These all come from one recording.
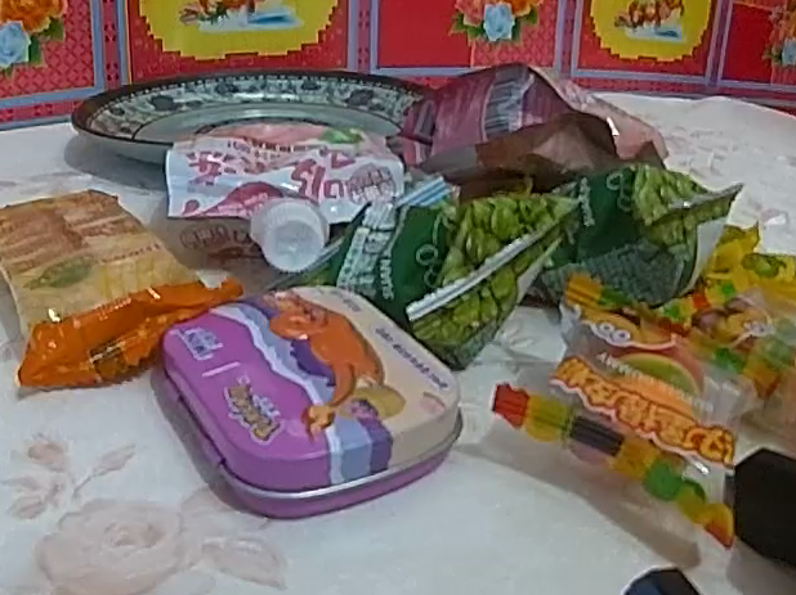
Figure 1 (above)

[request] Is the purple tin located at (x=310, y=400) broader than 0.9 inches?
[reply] yes
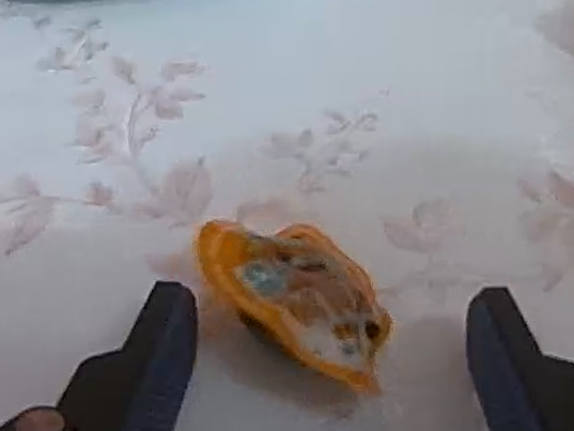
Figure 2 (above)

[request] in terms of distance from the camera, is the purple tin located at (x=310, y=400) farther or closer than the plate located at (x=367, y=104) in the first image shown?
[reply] closer
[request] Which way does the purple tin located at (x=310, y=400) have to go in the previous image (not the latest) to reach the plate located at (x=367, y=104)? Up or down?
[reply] up
